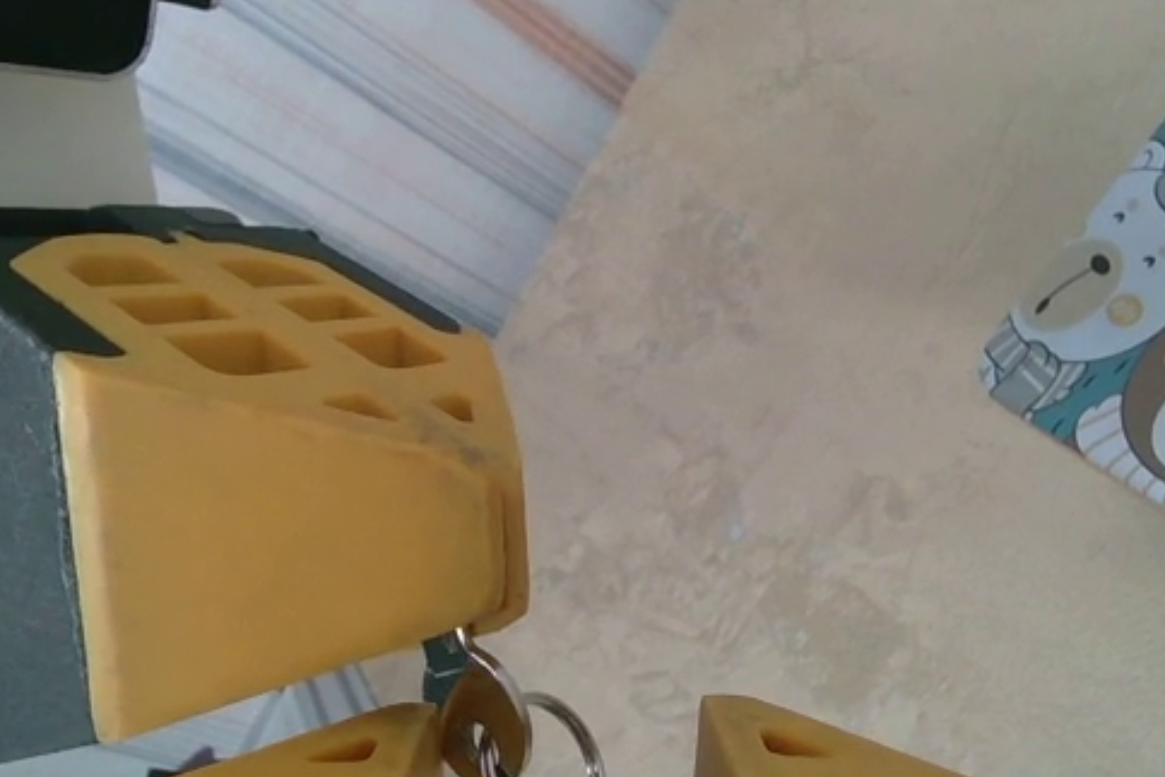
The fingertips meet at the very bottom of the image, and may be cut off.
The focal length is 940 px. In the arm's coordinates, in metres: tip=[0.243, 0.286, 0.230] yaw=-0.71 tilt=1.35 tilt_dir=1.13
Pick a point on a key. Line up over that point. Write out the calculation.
Key: at (482, 715)
Spot straight below the gripper: (584, 761)
Error right in the picture ≈ -0.001 m
Error up in the picture ≈ 0.002 m
Picture right, in the arm's axes = (cos(yaw), sin(yaw)) = (cos(-0.71), sin(-0.71)) = (0.758, -0.652)
Picture up, in the arm's axes = (-sin(yaw), cos(yaw)) = (0.652, 0.758)
Move = error right * picture right + error up * picture up = -0.001 * (0.758, -0.652) + 0.002 * (0.652, 0.758) = (0.001, 0.002) m
Target = tip + move = (0.243, 0.286) + (0.001, 0.002) = (0.244, 0.288) m
Length of the move = sqrt(0.001^2 + 0.002^2) = 0.002 m
Lined up already (within 0.02 m)? 0.002 < 0.02, so yes
